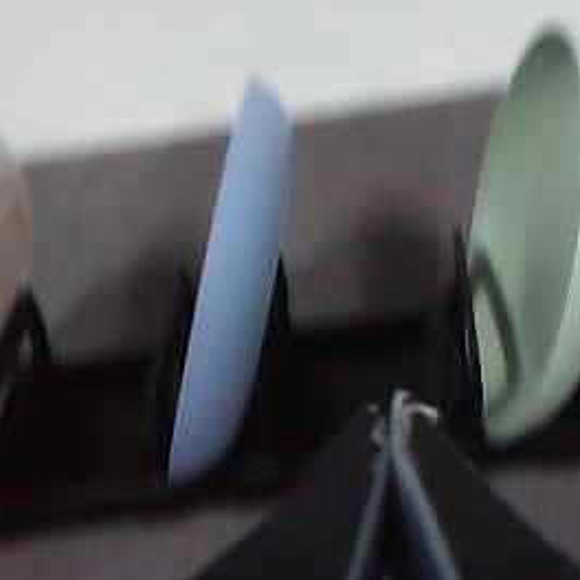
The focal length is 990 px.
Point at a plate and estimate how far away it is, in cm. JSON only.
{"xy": [552, 187], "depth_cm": 48.8}
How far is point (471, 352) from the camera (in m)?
0.51
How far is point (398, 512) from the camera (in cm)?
11.1
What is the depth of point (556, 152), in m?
0.48
